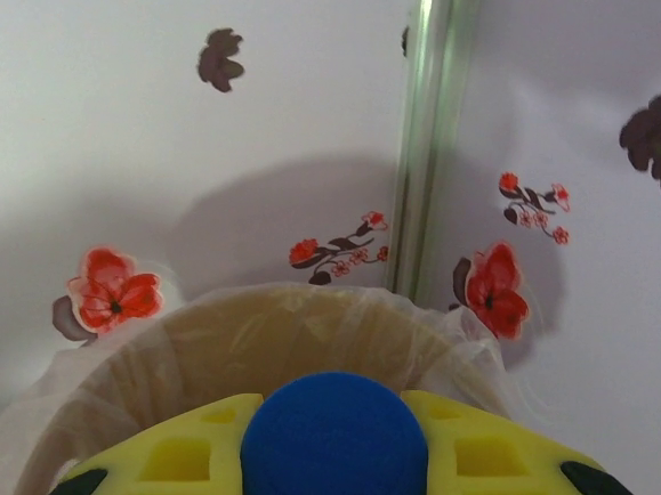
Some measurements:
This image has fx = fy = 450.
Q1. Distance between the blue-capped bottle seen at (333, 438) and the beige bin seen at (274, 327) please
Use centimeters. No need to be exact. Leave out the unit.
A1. 22

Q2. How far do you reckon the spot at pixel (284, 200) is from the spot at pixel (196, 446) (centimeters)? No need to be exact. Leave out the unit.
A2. 33

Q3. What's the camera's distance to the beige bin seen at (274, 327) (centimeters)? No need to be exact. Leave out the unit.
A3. 28

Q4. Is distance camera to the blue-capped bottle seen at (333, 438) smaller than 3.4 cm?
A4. Nope

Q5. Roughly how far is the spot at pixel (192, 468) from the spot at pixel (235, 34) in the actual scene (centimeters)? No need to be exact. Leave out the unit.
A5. 30

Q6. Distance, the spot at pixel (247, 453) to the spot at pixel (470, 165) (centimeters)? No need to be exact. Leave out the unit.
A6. 34

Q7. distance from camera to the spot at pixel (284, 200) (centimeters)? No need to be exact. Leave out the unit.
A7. 39

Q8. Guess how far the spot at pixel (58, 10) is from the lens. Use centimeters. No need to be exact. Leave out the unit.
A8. 26

